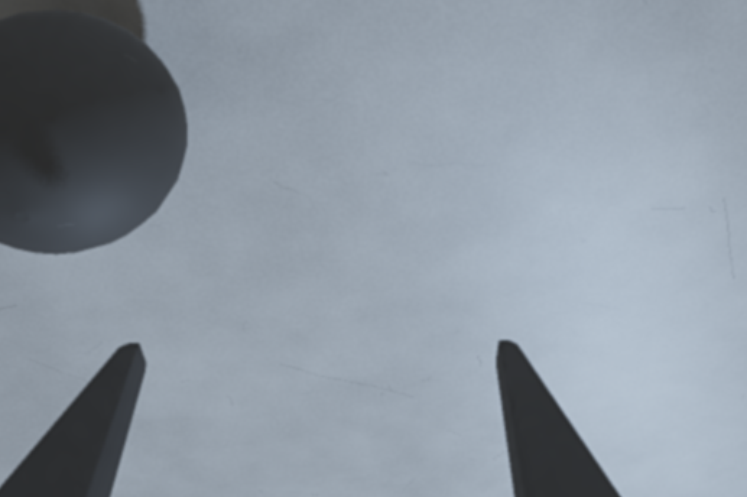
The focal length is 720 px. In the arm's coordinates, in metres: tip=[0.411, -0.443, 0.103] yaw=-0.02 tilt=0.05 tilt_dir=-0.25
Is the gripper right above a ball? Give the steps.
Ball: pixel (54, 132)
Going straight down, the gripper lands at: (323, 115)
Gap right in the picture ≈ -0.039 m
Gap up in the picture ≈ 0.026 m (as if seen from straight overhead; perspective puts the point's pixel below the landing spot)
Picture right, in the arm's axes = (cos(yaw), sin(yaw)) = (cos(-0.02), sin(-0.02)) = (1.000, -0.020)
Picture up, in the arm's axes = (-sin(yaw), cos(yaw)) = (0.020, 1.000)
Move = gap right × picture right + gap up × picture up = -0.039 × (1.000, -0.020) + 0.026 × (0.020, 1.000) = (-0.038, 0.027) m
New position = tip + move = (0.411, -0.443) + (-0.038, 0.027) = (0.373, -0.416) m
Distance to move = √((-0.038)² + 0.027²) = 0.047 m
Lined up (within 0.02 m)? 0.047 ≥ 0.02, so no
